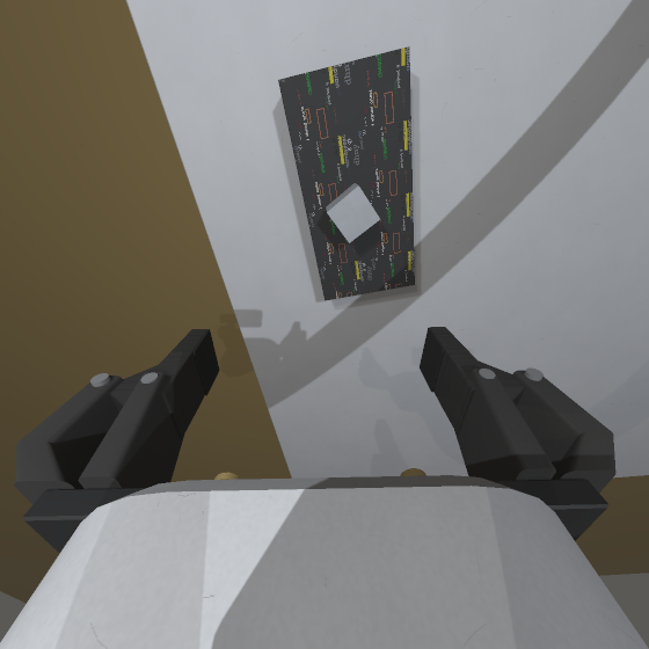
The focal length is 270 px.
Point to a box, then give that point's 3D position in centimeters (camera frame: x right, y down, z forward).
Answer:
(365, 150), at (4.6, -19.4, 30.2)

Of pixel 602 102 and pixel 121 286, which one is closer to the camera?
pixel 602 102

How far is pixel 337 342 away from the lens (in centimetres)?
49.7

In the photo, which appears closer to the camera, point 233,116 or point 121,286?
point 233,116

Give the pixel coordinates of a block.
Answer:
(352, 212)

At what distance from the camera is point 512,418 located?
0.229 feet

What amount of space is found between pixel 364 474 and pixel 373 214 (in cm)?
66.3

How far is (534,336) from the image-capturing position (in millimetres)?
494

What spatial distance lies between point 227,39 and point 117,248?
1197 mm

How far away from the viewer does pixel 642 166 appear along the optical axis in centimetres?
35.7

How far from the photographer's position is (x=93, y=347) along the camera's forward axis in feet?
4.767

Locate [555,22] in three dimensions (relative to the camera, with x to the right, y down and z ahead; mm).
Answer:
(244, -319, 288)

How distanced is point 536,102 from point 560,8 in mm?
76

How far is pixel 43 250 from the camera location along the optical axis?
118.8cm

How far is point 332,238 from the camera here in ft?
1.153

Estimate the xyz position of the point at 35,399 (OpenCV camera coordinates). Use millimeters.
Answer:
(-1749, 452, 1647)

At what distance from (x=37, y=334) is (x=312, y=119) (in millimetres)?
1869

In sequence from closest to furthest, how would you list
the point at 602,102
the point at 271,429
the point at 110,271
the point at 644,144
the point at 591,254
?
the point at 602,102 < the point at 644,144 < the point at 591,254 < the point at 110,271 < the point at 271,429

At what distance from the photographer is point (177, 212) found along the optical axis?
1.113 meters
